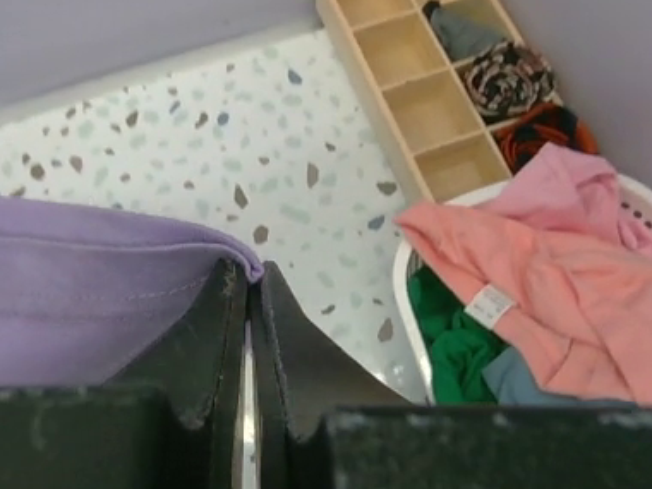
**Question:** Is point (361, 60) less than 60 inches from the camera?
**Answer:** yes

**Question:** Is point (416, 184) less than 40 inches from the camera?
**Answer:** yes

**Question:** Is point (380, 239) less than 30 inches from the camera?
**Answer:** yes

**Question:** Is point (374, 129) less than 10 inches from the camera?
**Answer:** no

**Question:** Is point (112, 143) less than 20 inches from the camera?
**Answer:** no

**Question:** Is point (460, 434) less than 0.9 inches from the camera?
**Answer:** no

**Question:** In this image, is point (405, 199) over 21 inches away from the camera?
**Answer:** yes

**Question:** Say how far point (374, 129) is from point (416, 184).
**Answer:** roughly 3.7 inches

